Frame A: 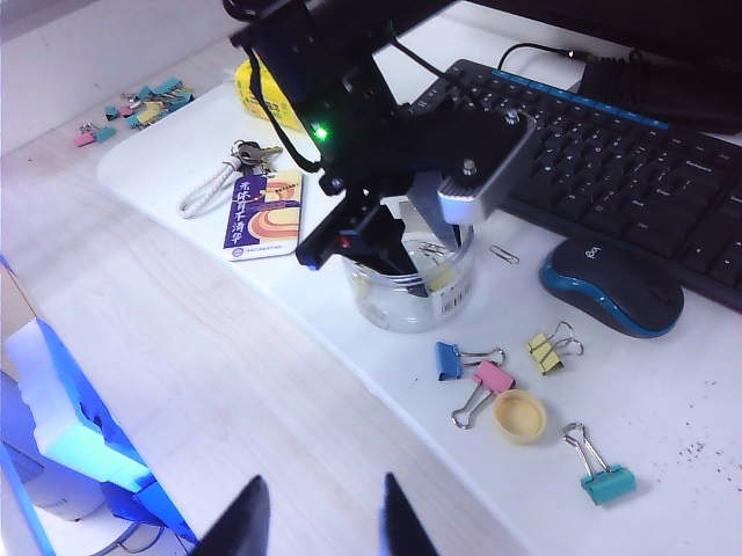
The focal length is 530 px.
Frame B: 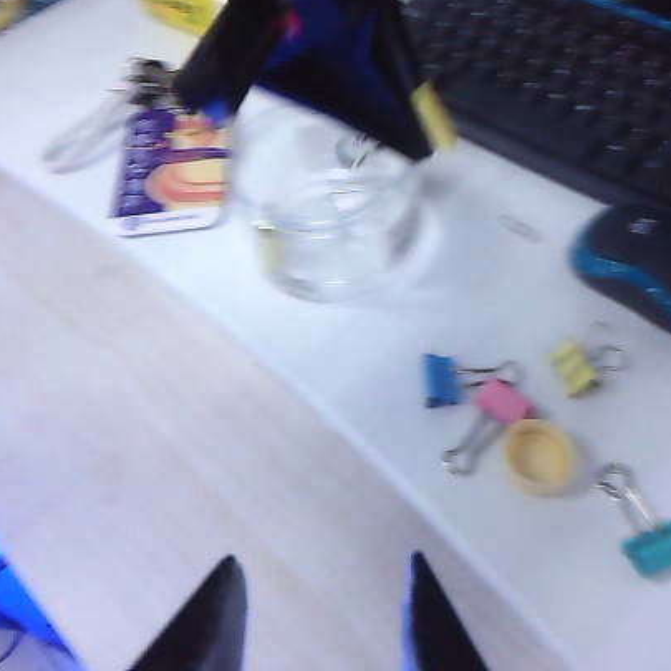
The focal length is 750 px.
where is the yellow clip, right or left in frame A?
Right
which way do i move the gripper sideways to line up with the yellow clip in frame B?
Right
